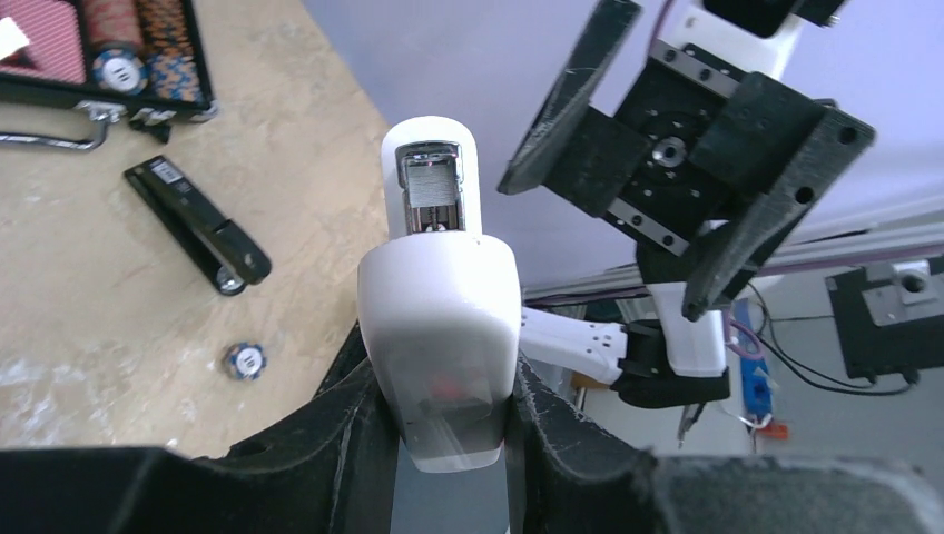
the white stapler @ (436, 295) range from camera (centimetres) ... 9
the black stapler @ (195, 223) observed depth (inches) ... 18
